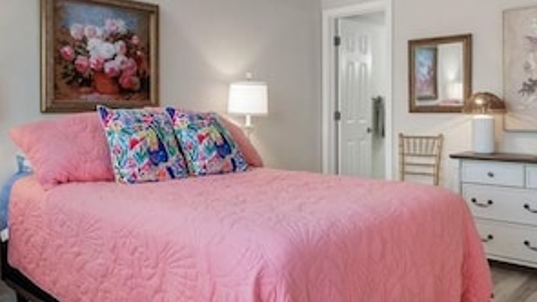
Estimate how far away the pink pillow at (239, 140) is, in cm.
326.4
